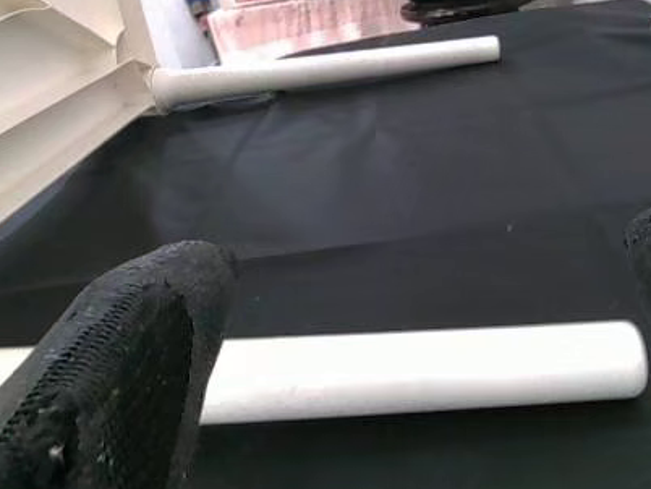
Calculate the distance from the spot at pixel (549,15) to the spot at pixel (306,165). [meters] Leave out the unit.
0.455
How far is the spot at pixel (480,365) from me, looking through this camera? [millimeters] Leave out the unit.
241
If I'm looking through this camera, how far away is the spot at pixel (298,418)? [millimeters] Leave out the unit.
267
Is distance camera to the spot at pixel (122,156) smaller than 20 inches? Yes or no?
no
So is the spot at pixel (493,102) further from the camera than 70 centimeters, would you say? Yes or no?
no
